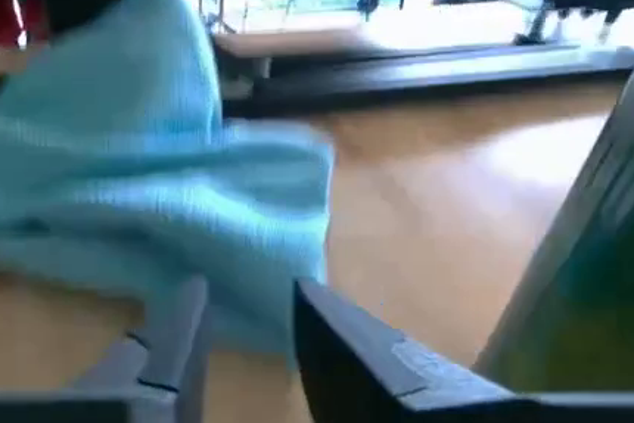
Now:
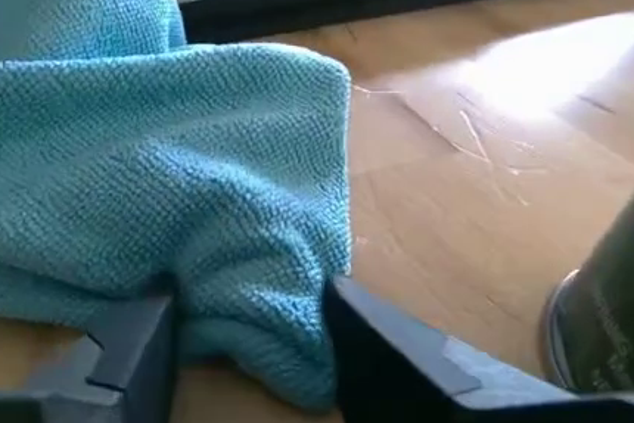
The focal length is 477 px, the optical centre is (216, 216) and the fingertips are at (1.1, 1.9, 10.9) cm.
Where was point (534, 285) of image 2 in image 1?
[468, 325]
